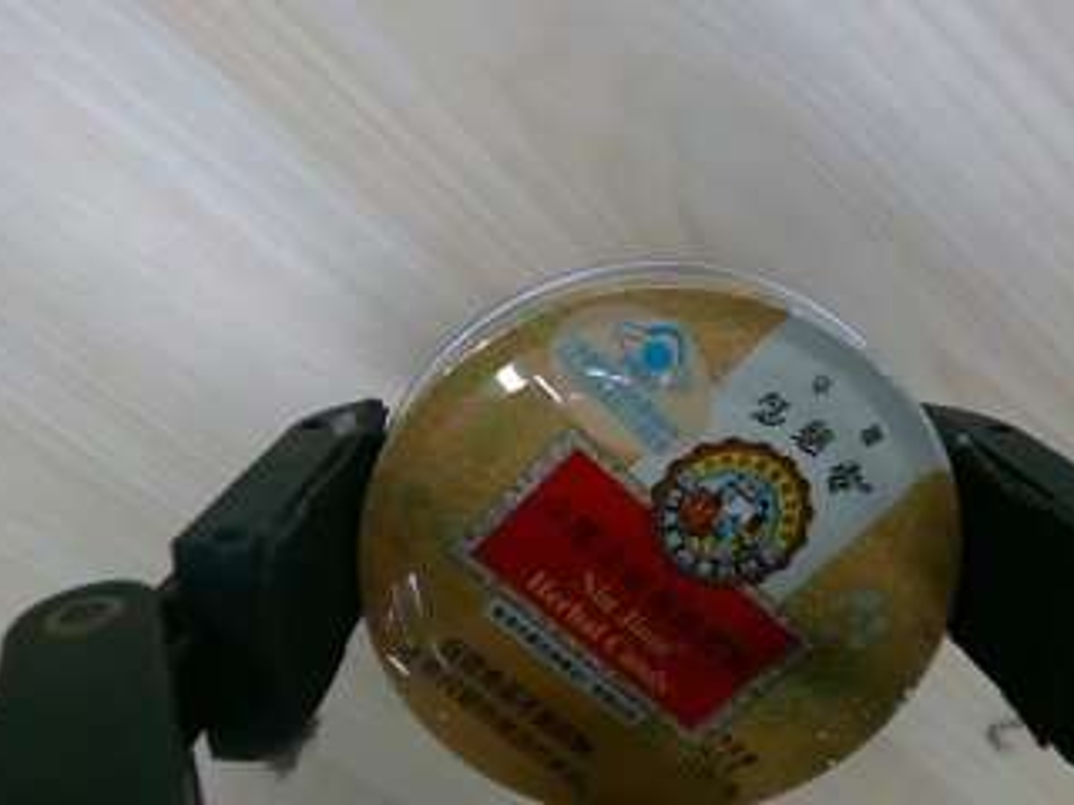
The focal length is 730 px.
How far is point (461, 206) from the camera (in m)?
0.133
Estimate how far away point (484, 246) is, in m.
0.136
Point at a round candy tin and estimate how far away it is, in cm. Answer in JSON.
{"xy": [659, 521], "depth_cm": 7.1}
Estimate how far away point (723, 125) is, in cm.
13.5
